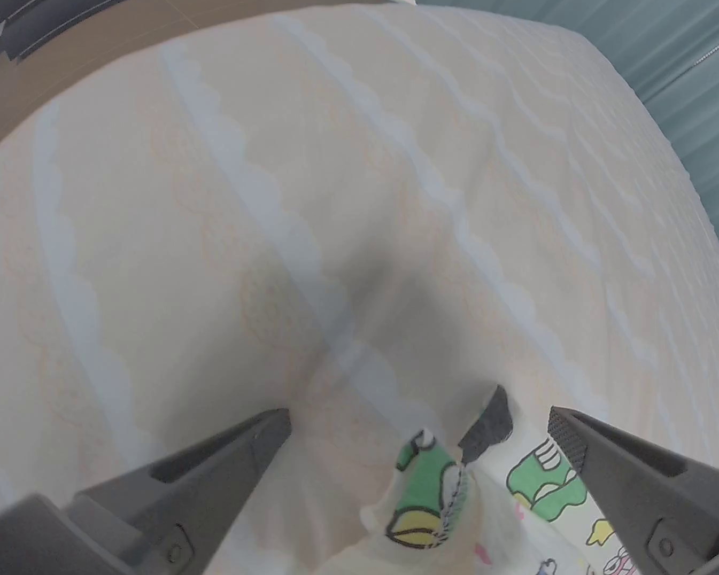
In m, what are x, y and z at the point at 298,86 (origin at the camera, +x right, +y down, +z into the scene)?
(-0.036, -0.103, 0.125)

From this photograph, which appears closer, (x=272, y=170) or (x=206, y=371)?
(x=206, y=371)

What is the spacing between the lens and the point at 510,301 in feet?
0.392

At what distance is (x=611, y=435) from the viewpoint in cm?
5.0

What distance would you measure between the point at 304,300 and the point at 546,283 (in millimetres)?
124

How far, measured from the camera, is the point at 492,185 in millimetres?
139

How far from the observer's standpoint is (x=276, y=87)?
12.2 centimetres

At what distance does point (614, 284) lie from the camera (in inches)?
5.78

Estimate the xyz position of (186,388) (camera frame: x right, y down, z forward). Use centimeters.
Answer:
(-5.6, 3.2, 8.1)

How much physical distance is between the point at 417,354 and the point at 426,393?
15mm

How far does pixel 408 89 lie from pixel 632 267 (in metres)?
0.228

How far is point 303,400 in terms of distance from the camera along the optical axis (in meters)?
0.089

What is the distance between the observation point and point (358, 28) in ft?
0.514

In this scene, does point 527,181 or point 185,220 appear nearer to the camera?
point 185,220

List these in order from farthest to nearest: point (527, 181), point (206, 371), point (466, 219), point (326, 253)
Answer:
point (527, 181) > point (466, 219) > point (326, 253) > point (206, 371)

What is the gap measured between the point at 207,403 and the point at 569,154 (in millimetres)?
286

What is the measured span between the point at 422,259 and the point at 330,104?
3.67 inches

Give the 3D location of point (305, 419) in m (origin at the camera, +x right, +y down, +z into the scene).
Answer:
(-0.019, 0.043, 0.087)

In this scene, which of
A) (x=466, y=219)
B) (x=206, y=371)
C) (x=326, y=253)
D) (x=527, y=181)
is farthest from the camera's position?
(x=527, y=181)

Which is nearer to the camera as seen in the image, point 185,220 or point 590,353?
point 185,220

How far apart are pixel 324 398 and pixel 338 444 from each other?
1.6 centimetres

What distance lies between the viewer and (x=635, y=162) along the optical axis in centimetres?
24.5

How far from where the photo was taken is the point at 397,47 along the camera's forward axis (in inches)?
6.26
